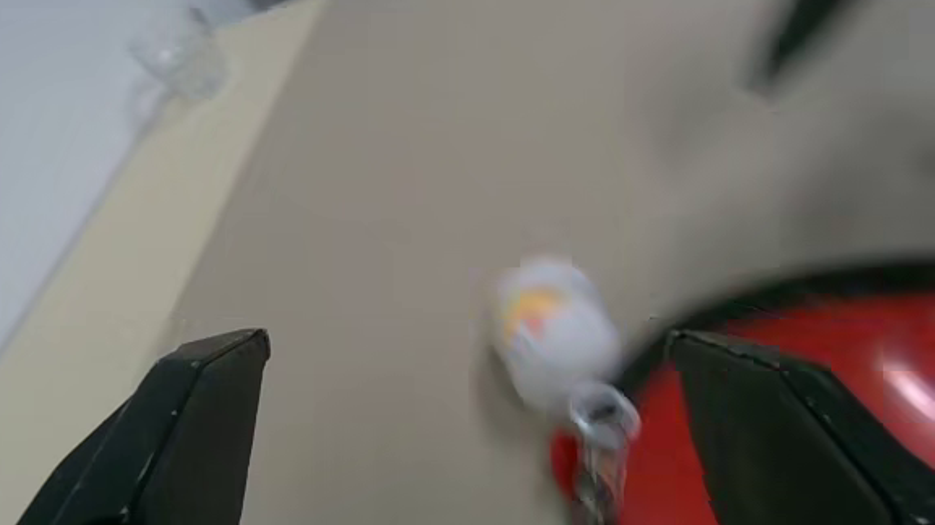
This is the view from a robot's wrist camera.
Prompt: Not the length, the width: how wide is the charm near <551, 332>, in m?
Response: That'd be about 0.046 m.

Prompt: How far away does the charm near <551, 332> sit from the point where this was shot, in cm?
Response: The charm near <551, 332> sits about 23.9 cm away.

